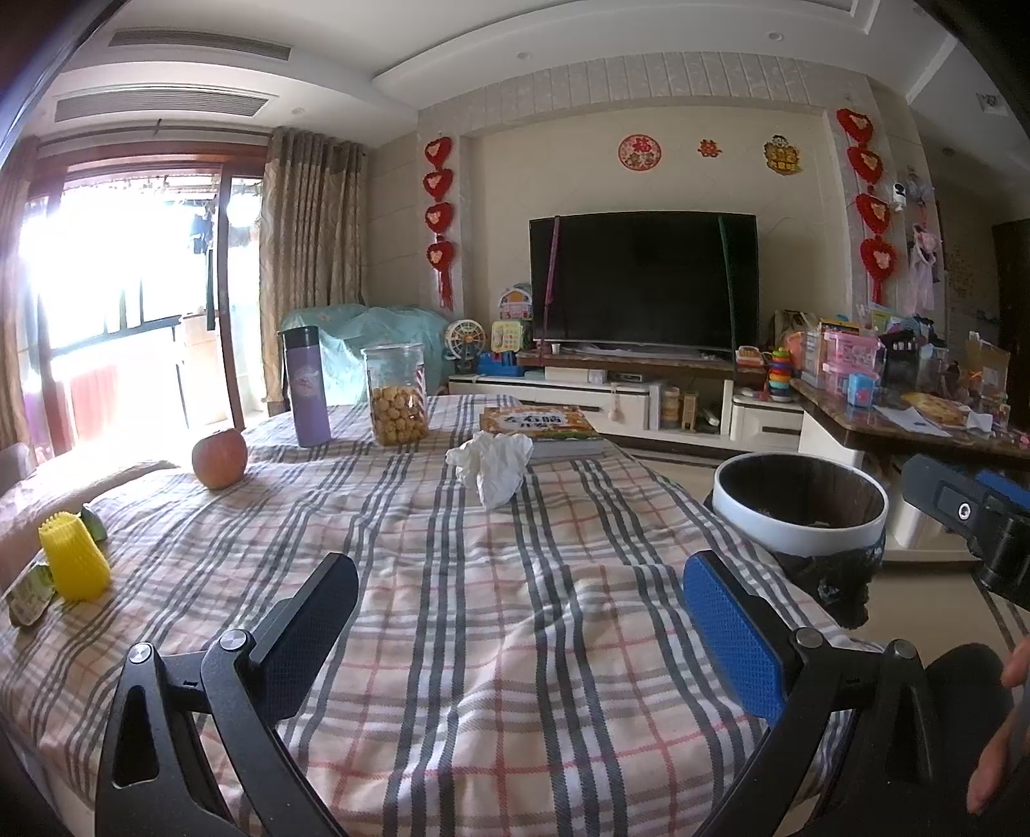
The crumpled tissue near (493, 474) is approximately 8 cm in width.
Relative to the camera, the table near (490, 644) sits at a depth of 22 cm.
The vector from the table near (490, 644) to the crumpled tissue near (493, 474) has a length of 19 cm.
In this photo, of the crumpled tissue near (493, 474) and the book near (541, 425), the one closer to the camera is the crumpled tissue.
